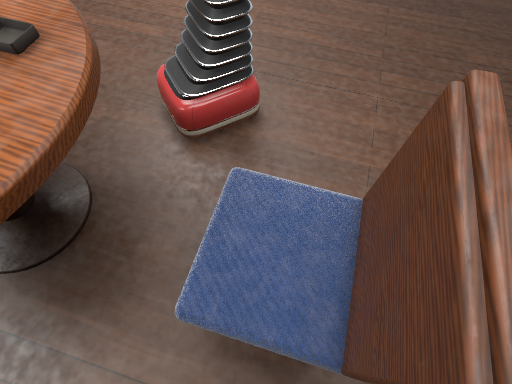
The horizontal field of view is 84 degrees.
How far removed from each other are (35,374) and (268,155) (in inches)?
54.34

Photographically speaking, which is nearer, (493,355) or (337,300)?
(493,355)

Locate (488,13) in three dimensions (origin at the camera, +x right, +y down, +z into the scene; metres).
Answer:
(1.916, -1.471, 2.348)

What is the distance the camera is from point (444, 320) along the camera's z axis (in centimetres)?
35.2

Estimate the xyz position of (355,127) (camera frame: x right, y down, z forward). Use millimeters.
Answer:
(600, -389, 1717)

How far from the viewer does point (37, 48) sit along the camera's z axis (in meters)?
0.823

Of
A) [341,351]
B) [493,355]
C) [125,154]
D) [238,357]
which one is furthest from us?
[125,154]

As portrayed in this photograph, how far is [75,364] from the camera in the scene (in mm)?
1101

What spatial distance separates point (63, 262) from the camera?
4.235ft

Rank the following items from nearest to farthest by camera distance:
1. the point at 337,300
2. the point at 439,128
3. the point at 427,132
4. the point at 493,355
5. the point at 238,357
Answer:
the point at 493,355, the point at 439,128, the point at 427,132, the point at 337,300, the point at 238,357

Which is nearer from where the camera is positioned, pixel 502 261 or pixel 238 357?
pixel 502 261

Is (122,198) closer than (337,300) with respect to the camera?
No

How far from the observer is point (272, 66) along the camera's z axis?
6.476 feet

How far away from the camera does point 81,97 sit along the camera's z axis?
0.749 metres

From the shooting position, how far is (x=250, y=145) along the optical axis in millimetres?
1635

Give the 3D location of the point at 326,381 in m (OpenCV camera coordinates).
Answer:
(0.270, 0.725, 1.090)

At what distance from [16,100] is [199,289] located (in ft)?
2.203

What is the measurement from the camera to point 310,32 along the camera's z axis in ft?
7.131

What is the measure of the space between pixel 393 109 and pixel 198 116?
3.980 ft

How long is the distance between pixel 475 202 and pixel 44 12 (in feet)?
4.110

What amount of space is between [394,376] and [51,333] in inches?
50.97

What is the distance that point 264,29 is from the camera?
2181 mm

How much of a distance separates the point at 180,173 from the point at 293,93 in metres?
0.901
